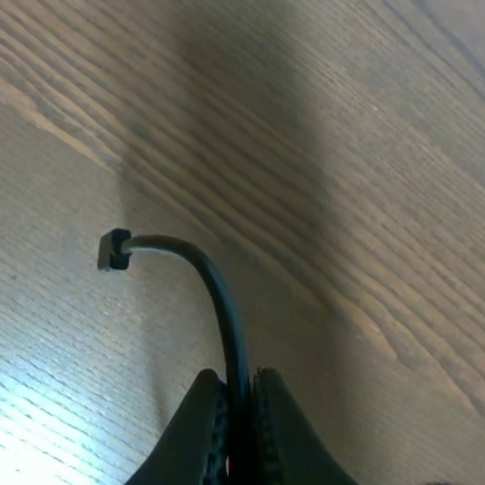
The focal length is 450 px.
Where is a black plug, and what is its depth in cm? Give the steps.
Pixel: (112, 257)
Edges: (112, 270), (115, 230)
Size in pixels = sqrt((115 - 112)^2 + (270 - 230)^2) = 40 px
True size ≈ 2.2 cm
Depth = focal length * true size / size in pixels = 450 * 2.2 / 40 = 24.8 cm
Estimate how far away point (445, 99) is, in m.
0.322
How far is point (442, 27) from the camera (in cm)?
32.7
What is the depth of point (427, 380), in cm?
29.8
